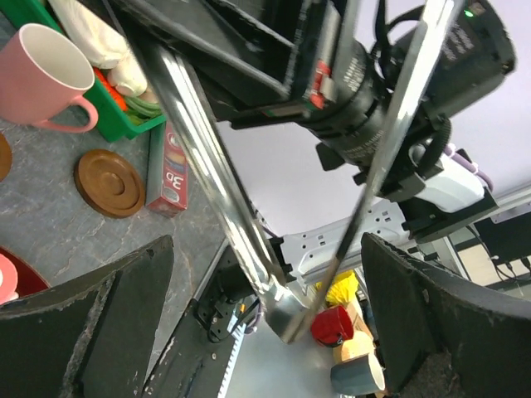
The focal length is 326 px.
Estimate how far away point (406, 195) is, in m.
0.279
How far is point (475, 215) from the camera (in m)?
0.421
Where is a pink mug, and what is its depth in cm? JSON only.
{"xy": [37, 83], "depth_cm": 34.7}
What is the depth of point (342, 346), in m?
0.828
